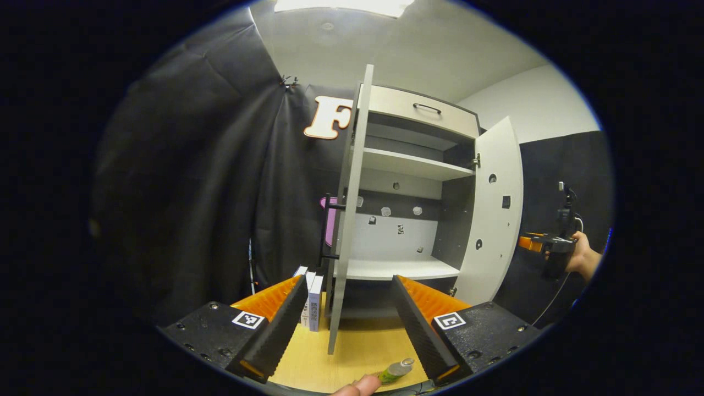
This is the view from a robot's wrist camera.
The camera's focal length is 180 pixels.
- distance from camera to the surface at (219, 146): 452mm
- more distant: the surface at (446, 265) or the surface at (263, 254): The surface at (263, 254)
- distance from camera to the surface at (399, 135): 702mm
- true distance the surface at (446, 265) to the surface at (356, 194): 612mm
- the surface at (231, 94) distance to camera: 395mm
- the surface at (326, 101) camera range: 823mm
